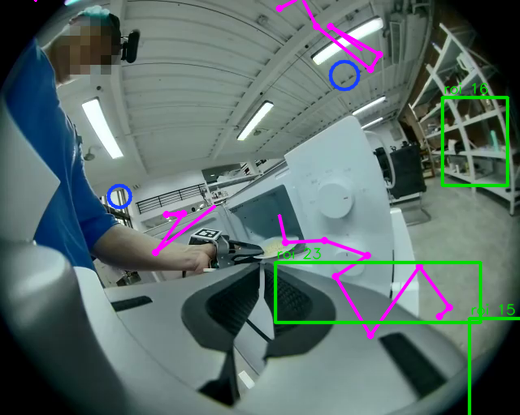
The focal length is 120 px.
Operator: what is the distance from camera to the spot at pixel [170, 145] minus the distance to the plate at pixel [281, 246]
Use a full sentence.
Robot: The range offset of the spot at pixel [170, 145] beyond the plate at pixel [281, 246] is 1.88 meters.
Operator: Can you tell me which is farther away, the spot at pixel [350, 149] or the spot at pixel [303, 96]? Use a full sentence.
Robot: For the spot at pixel [350, 149] versus the spot at pixel [303, 96], the deeper object is the spot at pixel [303, 96].
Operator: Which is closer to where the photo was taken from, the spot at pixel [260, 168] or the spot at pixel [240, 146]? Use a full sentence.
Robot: In the depth comparison of the spot at pixel [260, 168] and the spot at pixel [240, 146], the closer one is the spot at pixel [240, 146].
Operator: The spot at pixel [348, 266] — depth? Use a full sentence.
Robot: The depth of the spot at pixel [348, 266] is 0.11 meters.
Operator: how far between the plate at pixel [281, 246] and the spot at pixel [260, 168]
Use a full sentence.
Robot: A string stretched from the plate at pixel [281, 246] to the spot at pixel [260, 168] would measure 4.14 meters.
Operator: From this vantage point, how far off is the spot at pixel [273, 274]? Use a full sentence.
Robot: The distance from the camera to the spot at pixel [273, 274] is 0.09 meters.
